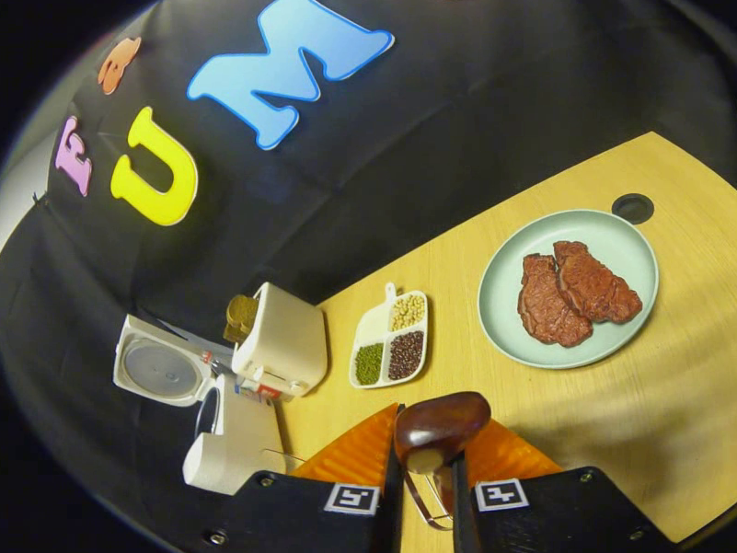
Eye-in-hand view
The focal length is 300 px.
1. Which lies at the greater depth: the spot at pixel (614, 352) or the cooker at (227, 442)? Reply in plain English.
It would be the cooker at (227, 442).
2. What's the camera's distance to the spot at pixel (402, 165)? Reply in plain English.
Roughly 0.491m.
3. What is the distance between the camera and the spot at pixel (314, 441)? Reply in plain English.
That's 0.444m.
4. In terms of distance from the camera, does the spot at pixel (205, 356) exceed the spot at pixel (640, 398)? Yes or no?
yes
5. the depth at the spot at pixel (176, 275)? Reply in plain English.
It's 0.800m away.
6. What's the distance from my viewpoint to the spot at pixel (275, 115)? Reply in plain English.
Close to 0.463m.
